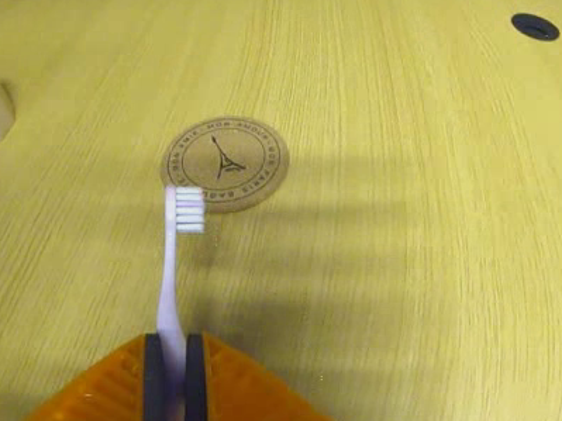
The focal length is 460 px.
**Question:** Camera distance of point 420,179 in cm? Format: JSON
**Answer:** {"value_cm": 30.0}

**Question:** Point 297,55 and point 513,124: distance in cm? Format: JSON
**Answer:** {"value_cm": 20.0}

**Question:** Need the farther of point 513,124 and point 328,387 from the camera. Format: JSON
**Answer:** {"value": "point 513,124"}

